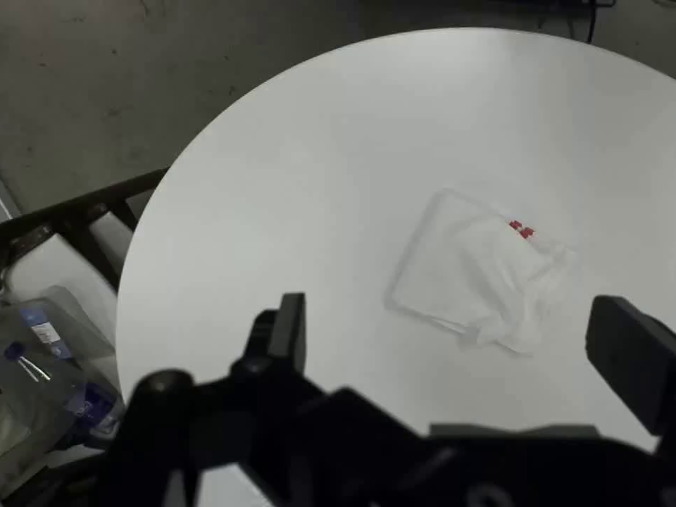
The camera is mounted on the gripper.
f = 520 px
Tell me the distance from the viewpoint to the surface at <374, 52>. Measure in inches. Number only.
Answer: 22.1
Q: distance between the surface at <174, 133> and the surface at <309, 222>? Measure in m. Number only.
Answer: 0.975
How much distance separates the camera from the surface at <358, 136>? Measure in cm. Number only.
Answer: 59.0
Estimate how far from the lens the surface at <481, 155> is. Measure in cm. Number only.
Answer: 56.6
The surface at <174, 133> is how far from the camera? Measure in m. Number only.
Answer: 1.462
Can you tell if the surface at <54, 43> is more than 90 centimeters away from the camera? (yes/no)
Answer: Yes.
